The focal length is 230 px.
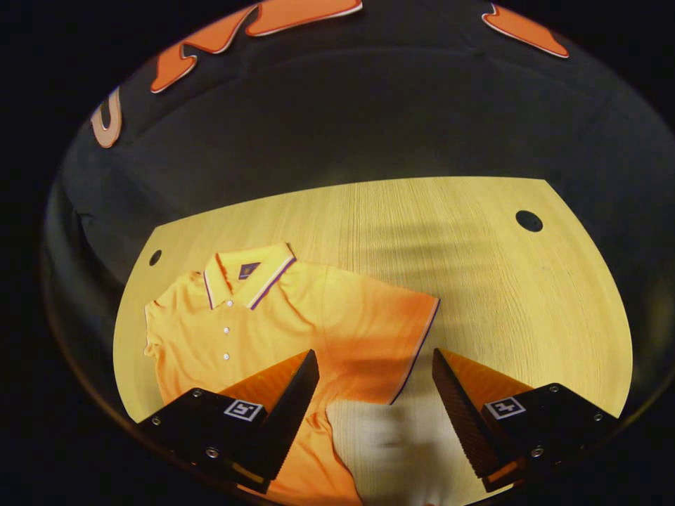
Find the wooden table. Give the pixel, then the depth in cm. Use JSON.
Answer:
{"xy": [482, 281], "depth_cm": 23.9}

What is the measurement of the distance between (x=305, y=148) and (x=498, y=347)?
0.431 metres

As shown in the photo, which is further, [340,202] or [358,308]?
[340,202]

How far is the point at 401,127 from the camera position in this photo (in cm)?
29.3

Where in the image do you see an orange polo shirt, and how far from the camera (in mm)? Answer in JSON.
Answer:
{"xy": [285, 317], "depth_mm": 267}

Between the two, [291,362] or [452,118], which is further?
[452,118]

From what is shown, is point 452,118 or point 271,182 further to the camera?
point 271,182

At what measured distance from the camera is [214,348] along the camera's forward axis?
255 millimetres

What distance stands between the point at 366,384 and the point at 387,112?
0.401 metres

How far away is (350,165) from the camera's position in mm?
385

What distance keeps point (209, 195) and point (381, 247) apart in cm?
42.3

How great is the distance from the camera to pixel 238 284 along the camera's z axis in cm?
32.2

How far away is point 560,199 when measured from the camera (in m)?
0.282

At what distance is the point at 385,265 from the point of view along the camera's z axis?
0.294 m

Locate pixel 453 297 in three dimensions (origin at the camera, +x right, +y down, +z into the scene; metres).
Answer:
(0.136, 0.060, 0.238)

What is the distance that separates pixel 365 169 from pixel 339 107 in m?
0.152

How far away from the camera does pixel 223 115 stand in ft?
0.885

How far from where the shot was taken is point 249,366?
0.232 metres

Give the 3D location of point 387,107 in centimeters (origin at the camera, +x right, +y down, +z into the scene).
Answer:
(6.2, -24.2, 26.1)
